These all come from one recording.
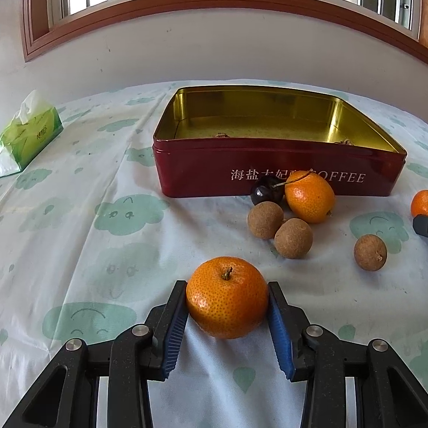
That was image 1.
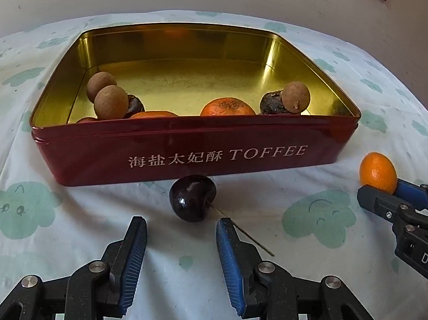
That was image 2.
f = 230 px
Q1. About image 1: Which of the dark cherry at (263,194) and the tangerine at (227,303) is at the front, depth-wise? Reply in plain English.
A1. The tangerine, by the look of it.

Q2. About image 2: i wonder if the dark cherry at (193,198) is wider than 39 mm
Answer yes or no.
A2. no

